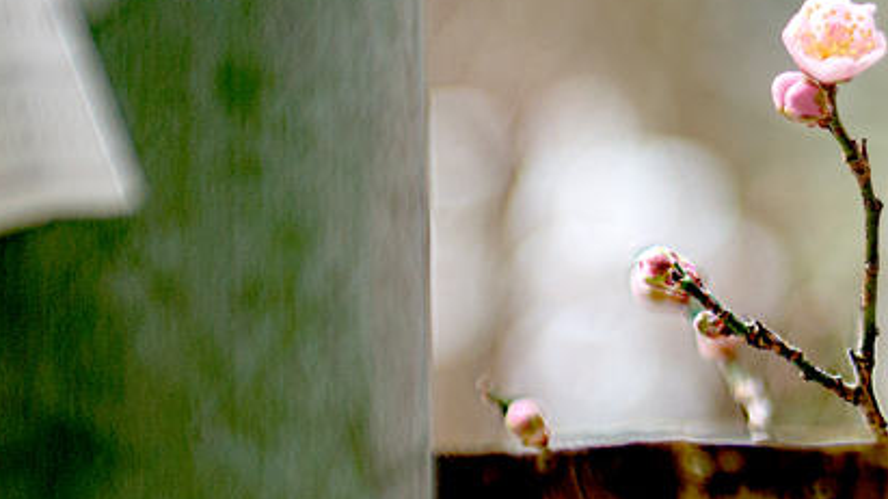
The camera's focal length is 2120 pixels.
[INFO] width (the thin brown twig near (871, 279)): 0.003m
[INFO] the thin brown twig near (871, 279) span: 0.054m
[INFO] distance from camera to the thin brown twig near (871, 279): 0.349m
